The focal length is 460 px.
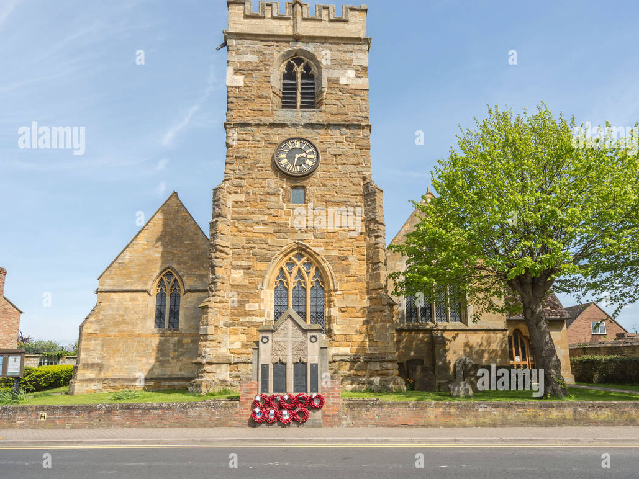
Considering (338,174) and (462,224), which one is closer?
(462,224)

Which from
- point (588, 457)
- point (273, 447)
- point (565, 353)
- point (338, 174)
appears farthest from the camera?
point (565, 353)

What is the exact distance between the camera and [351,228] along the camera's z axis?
20789 millimetres

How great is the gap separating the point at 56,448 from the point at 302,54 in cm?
1982

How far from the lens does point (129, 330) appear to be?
22832 mm

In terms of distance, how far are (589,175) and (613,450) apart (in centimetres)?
1027

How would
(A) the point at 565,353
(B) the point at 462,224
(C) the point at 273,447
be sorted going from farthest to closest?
1. (A) the point at 565,353
2. (B) the point at 462,224
3. (C) the point at 273,447

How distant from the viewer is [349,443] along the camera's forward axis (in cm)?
1106

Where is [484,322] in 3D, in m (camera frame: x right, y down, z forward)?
(8.99, 4.51, 24.60)

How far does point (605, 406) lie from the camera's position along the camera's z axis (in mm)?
12620

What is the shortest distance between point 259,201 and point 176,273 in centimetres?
651

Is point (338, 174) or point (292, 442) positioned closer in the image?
point (292, 442)

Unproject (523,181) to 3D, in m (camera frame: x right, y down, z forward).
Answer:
(7.93, -2.25, 17.63)

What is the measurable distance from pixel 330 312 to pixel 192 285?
26.5 feet

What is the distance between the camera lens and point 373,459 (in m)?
9.01

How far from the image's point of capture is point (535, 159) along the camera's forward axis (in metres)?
17.7

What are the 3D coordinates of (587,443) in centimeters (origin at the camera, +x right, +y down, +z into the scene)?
(645, 490, 1077)

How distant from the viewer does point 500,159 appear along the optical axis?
1788 cm

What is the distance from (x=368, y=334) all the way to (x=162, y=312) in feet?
35.8

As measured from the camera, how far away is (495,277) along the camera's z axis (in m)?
20.8

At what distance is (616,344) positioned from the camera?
29190 mm

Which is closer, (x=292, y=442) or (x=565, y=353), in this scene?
(x=292, y=442)

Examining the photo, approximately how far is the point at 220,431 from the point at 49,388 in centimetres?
1999
